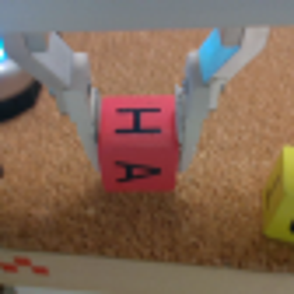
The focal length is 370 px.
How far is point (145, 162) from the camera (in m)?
0.19
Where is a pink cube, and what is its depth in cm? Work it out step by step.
Position in the image: (138, 152)
Endpoints: (99, 143), (176, 143)
Size in the image = 176 − 99 = 77 px
Real size ≈ 3.7 cm
Distance = focal length × real size / size in the image = 370 × 3.7 / 77 = 17.8 cm
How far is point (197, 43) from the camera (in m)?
0.34
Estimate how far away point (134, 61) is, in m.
0.32
